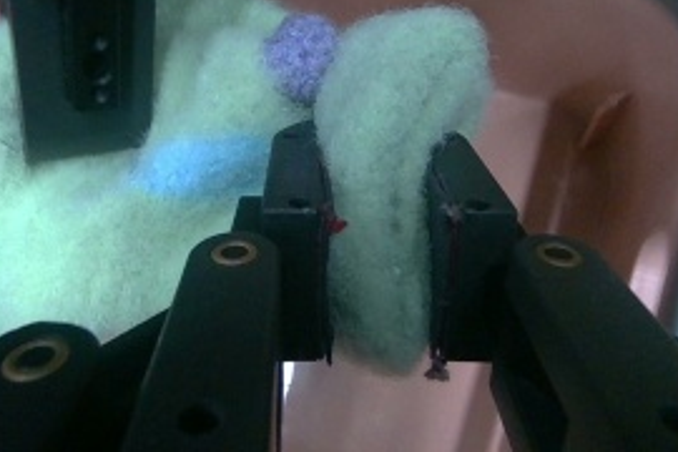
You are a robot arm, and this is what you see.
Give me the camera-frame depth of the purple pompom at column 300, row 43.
Looks like 10.2 centimeters.
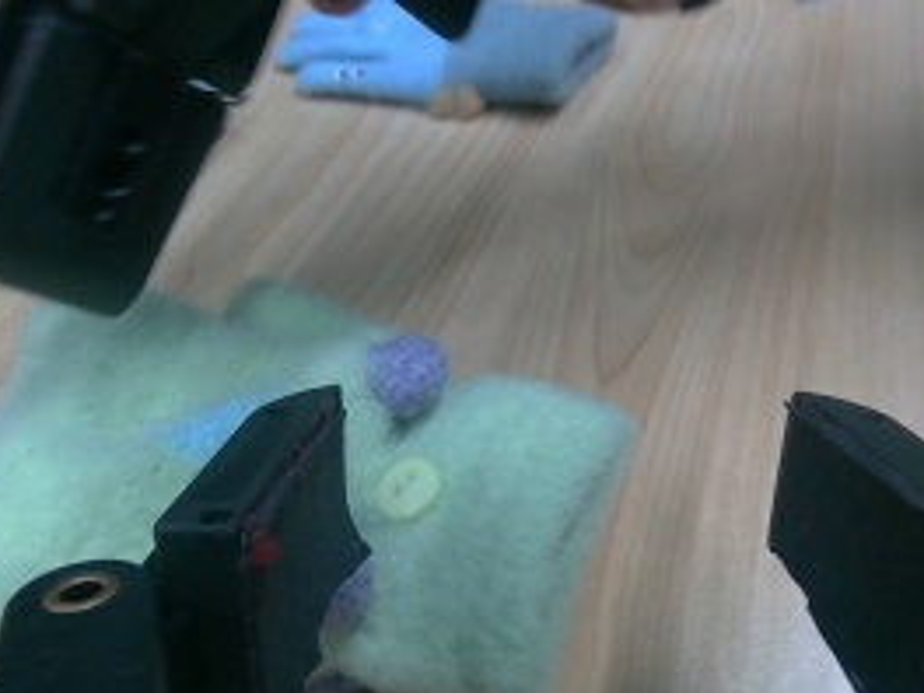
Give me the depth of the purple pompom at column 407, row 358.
Looks like 11.4 centimeters.
